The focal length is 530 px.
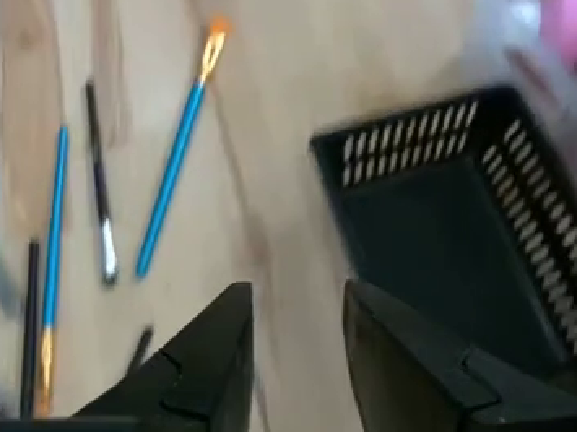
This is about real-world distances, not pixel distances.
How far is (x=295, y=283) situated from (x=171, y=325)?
7.2 centimetres

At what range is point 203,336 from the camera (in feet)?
0.257

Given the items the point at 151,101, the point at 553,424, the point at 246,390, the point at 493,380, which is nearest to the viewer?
the point at 553,424

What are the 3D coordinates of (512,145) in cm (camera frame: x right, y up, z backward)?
(11.9, 3.8, -28.9)

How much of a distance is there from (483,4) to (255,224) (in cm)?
17.5

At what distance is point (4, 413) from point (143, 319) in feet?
0.286

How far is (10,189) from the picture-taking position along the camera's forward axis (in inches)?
12.58

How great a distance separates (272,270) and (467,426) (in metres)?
0.242

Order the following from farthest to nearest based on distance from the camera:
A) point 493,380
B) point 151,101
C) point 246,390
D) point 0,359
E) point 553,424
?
1. point 151,101
2. point 0,359
3. point 246,390
4. point 493,380
5. point 553,424

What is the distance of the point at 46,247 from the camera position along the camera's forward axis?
30.5 centimetres

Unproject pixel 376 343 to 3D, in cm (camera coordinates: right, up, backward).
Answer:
(1.4, -2.1, -8.6)

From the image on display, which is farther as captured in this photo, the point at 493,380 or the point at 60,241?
the point at 60,241

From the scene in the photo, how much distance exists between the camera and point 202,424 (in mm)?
56

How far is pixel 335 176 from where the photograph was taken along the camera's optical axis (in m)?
0.284

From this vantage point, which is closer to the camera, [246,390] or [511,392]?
[511,392]

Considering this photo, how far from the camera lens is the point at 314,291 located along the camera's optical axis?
0.295 meters

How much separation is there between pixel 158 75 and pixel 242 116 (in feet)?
0.215

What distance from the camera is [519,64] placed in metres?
0.285

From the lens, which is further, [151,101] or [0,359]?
[151,101]

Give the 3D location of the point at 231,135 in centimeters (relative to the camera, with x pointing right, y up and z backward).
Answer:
(-3.6, 5.0, -33.2)

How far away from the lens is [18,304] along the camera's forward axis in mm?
291

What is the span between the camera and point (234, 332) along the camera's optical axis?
0.264 feet

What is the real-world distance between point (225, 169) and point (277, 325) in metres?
0.101
